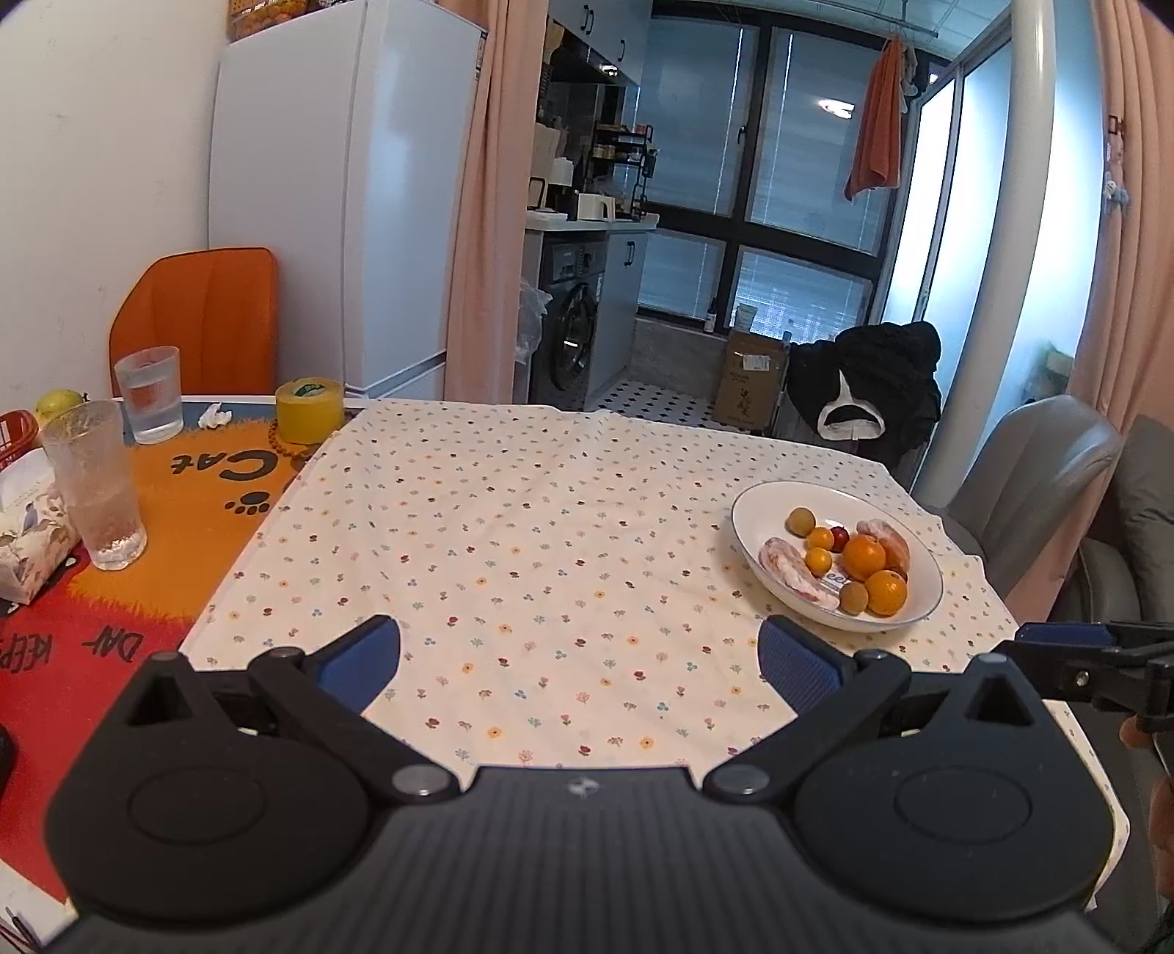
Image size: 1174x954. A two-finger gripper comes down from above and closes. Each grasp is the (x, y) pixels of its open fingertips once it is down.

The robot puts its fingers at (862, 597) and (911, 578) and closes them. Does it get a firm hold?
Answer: Yes

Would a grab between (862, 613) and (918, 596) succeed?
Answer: No

